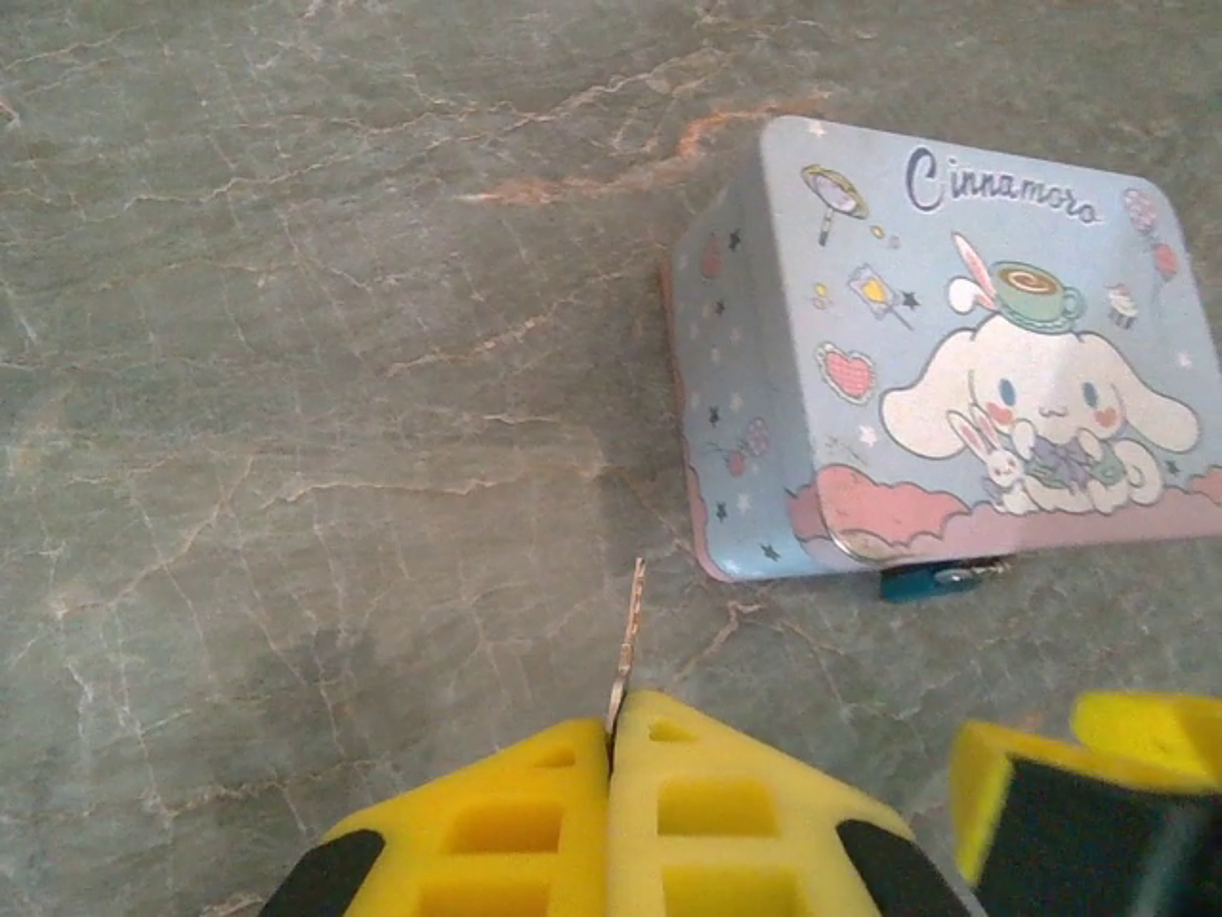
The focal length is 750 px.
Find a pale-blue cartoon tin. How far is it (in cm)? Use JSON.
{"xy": [948, 373], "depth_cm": 20.9}
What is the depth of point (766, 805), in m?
0.069
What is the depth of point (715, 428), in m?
0.236
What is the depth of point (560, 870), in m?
0.058
